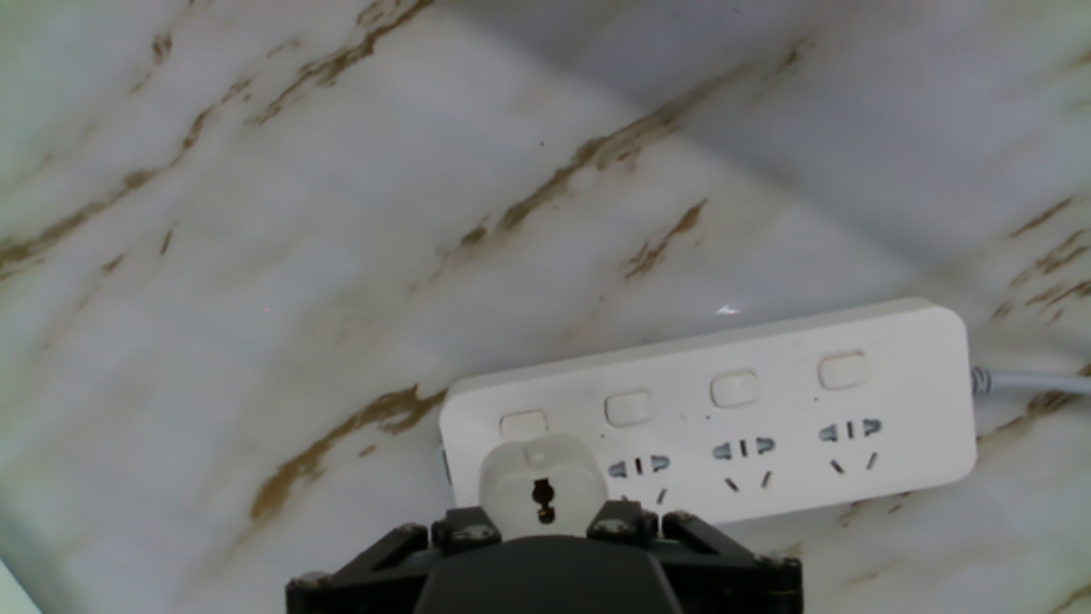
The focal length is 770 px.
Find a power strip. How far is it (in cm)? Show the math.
Pixel: (796, 415)
Opposite edges: (696, 338), (728, 521)
Apparent size = √((728 - 696)² + (521 - 338)²) = 186 px
Actual size ≈ 7.7 cm
Depth = focal length × actual size / apparent size = 770 × 7.7 / 186 = 31.9 cm
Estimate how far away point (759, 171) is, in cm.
31.7
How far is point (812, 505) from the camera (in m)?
0.314
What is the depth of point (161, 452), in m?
0.336
